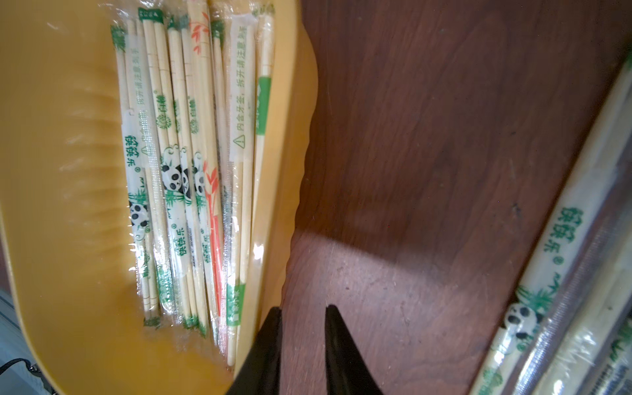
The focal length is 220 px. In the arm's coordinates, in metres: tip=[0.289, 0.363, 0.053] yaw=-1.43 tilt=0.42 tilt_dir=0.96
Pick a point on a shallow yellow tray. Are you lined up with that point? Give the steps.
Shallow yellow tray: at (64, 211)
Spot straight below the gripper: (330, 275)
Gap right in the picture ≈ -0.175 m
Gap up in the picture ≈ 0.029 m
Picture right, in the arm's axes = (cos(yaw), sin(yaw)) = (cos(-1.43), sin(-1.43)) = (0.140, -0.990)
Picture up, in the arm's axes = (-sin(yaw), cos(yaw)) = (0.990, 0.140)
Move = gap right × picture right + gap up × picture up = -0.175 × (0.140, -0.990) + 0.029 × (0.990, 0.140) = (0.004, 0.177) m
New position = tip + move = (0.289, 0.363) + (0.004, 0.177) = (0.293, 0.540) m
Distance to move = √(0.004² + 0.177²) = 0.177 m
Lined up (within 0.02 m)? 0.177 ≥ 0.02, so no
